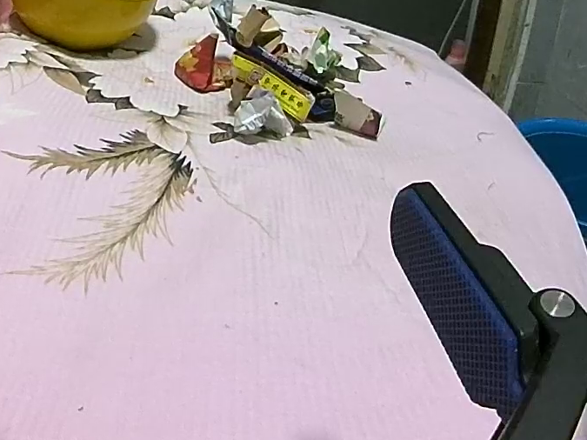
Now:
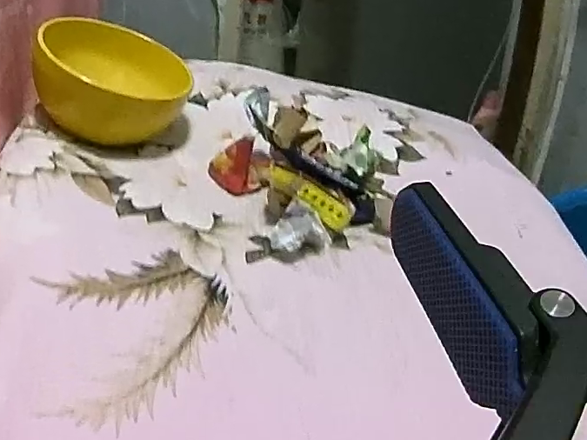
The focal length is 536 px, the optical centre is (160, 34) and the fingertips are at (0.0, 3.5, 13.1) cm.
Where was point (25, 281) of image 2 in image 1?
out of view
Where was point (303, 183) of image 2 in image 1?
[264, 73]
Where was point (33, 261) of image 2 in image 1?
[6, 138]
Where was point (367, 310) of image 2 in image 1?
[329, 192]
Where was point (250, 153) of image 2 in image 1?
[213, 52]
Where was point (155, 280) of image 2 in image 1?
[122, 154]
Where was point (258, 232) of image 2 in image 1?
[222, 120]
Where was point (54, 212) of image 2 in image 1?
[26, 98]
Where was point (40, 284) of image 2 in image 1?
[12, 157]
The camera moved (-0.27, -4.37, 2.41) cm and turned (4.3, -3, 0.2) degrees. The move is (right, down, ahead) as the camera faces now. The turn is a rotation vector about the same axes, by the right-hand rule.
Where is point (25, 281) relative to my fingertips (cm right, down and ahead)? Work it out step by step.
In image 1: out of view, so can't triangulate
Depth ≈ 26.4 cm
Right of the camera ≈ -7.4 cm
Down from the camera ≈ 13.5 cm
Offset = (right, down, depth) - fingertips = (-7.4, 13.5, 26.4) - (0.0, 3.5, 13.1) = (-7.4, 10.0, 13.3) cm
Between the fingers? no
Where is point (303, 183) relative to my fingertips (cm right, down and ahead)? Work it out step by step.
In image 1: (264, 73)
Lens distortion: too large to triangulate
Depth ≈ 33.5 cm
Right of the camera ≈ 9.4 cm
Down from the camera ≈ 9.8 cm
Offset = (right, down, depth) - fingertips = (9.4, 9.8, 33.5) - (0.0, 3.5, 13.1) = (9.4, 6.3, 20.4) cm
Between the fingers? no
